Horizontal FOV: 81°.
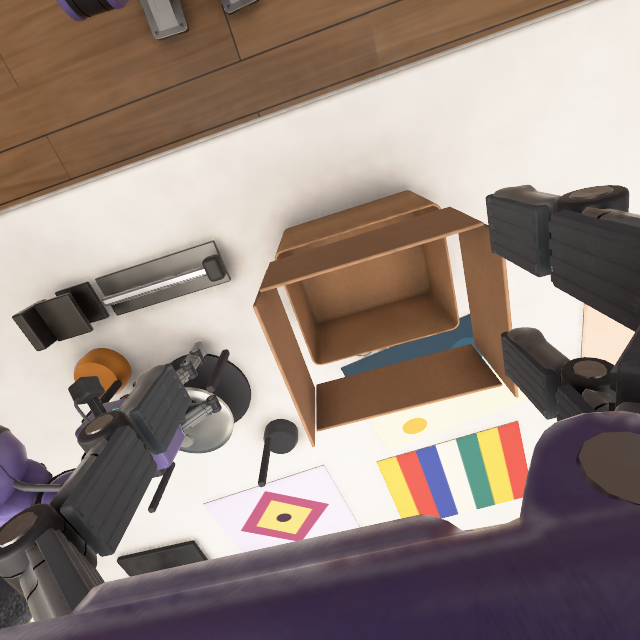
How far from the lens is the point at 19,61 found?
40.74 inches

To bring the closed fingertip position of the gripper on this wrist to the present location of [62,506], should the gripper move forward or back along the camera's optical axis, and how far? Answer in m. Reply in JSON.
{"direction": "back", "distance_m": 0.055}

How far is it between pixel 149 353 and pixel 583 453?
623 mm

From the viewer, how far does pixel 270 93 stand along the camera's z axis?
3.529 ft

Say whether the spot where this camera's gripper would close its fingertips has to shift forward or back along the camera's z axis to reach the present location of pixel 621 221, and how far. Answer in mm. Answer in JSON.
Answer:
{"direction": "back", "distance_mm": 72}

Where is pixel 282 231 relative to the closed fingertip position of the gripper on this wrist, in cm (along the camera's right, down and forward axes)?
(-5.5, -12.8, 35.6)

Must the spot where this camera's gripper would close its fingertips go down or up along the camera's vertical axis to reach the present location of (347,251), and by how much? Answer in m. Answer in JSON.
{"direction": "up", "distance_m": 0.065}

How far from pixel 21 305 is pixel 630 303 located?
0.687 meters

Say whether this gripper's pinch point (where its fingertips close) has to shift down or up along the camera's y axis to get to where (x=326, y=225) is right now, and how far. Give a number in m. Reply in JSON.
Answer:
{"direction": "up", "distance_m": 0.119}

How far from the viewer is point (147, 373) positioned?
5.65 inches

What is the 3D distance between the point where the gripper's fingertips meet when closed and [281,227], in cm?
38.2

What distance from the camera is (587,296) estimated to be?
0.085 meters

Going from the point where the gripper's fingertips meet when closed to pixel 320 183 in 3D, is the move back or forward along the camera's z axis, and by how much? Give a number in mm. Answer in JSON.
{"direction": "forward", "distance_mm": 330}

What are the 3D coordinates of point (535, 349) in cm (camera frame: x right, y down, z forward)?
(7.5, 1.0, 13.0)

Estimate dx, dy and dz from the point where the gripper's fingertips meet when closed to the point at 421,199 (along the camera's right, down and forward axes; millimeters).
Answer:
(106, -139, 257)

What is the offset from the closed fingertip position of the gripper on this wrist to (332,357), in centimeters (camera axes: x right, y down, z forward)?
(1.1, 3.9, 31.2)

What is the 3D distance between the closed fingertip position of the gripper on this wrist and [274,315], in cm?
18.0

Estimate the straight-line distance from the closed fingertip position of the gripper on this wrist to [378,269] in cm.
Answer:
39.4

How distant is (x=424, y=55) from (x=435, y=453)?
3.459ft

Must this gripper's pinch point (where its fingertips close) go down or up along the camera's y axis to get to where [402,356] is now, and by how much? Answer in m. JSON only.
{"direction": "down", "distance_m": 0.050}
